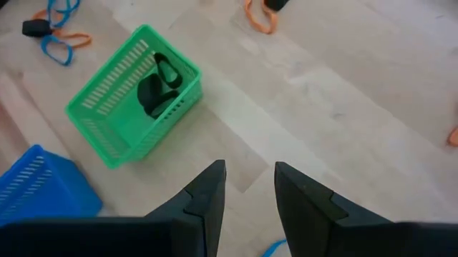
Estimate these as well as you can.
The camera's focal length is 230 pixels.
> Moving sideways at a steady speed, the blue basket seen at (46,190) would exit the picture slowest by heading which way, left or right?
Right
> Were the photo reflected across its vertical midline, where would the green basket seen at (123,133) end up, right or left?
Right
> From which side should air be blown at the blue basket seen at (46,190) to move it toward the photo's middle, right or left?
Left
